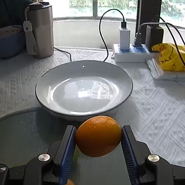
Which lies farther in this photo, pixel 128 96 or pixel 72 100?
pixel 72 100

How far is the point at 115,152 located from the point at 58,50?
14.87 inches

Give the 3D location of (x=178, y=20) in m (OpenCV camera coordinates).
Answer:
(1.136, -0.949, 1.605)

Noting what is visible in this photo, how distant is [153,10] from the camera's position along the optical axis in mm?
395

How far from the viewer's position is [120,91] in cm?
27.7

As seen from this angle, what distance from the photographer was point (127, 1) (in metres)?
1.572

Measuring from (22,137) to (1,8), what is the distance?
557 mm

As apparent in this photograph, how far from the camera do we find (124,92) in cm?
26.1

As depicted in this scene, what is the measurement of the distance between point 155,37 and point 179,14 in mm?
1771

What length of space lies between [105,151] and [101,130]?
0.018 m

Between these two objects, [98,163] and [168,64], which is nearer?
[98,163]

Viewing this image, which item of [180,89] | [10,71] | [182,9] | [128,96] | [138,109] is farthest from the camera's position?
[182,9]

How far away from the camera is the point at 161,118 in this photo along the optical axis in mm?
233

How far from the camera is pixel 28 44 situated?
1.245 feet

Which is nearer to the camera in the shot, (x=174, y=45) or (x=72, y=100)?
(x=72, y=100)

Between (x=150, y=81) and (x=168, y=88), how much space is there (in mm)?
44

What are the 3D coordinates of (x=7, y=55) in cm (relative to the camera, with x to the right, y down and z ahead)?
(-27.8, -11.7, 42.4)

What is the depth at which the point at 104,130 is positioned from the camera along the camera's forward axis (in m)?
0.108

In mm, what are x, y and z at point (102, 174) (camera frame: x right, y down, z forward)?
(12, 102, 168)

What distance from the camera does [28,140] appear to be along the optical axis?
0.210 metres

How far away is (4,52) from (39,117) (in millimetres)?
299

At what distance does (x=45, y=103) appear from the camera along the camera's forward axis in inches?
9.61

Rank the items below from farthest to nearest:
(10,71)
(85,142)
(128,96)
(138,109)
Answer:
(10,71)
(138,109)
(128,96)
(85,142)
